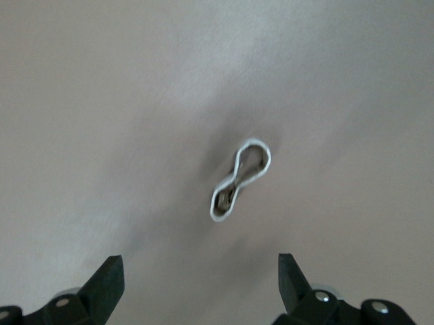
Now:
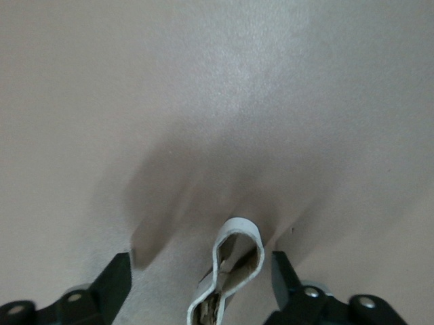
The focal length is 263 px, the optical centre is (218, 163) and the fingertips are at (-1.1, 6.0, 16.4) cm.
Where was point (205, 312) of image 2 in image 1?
[222, 199]
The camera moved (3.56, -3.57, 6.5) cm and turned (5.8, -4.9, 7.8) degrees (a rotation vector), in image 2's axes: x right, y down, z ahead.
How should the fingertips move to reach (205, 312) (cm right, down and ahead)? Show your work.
Same point in image 1: (222, 199)
Lens distortion: small
With the camera's turn undone = (222, 199) rotated by (-5.8, 4.9, -7.8) degrees = (252, 224)
Shift in y = 224 - 312 = -88 px
Pixels from centre = 224 - 163 = 61 px
Depth = (focal length * move down - pixels from centre * move ahead) / shift = (263 * (-3.57) - 61 * 6.5) / (-88) = (-938.91 - 396.5) / (-88) = -1335.41 / (-88) = 15.2 cm
Right of the camera = (x - centre x) * depth / focal length = (205 - 218) * 15.2 / 263 = -0.8 cm
Down from the camera = (y - centre y) * depth / focal length = (312 - 163) * 15.2 / 263 = 8.6 cm
Offset = (right, down, depth) - fingertips = (-0.8, 8.6, 15.2) - (-1.1, 6.0, 16.4) = (0.3, 2.6, -1.2) cm
Between the fingers? no
